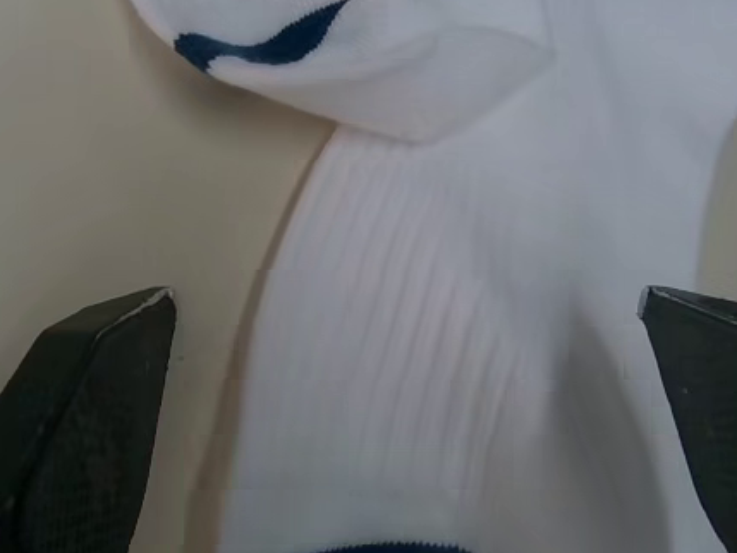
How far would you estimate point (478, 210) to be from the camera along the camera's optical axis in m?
0.117

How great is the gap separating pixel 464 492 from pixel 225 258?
50mm

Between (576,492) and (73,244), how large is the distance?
8.5cm

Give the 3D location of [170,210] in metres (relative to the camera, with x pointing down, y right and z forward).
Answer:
(-0.010, -0.030, 0.103)

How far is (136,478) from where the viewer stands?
80mm

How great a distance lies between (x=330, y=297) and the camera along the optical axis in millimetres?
104

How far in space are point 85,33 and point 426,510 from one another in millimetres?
91

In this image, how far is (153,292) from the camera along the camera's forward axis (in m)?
0.094

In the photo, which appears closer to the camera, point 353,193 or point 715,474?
point 715,474

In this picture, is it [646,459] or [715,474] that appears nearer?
[715,474]

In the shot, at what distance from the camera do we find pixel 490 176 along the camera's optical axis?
0.395ft

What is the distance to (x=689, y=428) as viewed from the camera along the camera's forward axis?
91 millimetres

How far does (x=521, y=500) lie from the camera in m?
0.105

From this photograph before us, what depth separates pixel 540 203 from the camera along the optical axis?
0.123 meters

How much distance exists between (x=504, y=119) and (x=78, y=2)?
0.251 ft

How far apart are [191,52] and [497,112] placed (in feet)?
0.183

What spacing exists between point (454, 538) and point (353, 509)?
0.051 feet

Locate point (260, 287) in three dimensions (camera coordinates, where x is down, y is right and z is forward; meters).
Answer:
(0.002, -0.016, 0.103)

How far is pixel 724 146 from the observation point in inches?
5.92

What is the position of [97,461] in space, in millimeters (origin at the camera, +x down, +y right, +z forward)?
(19, -28, 71)
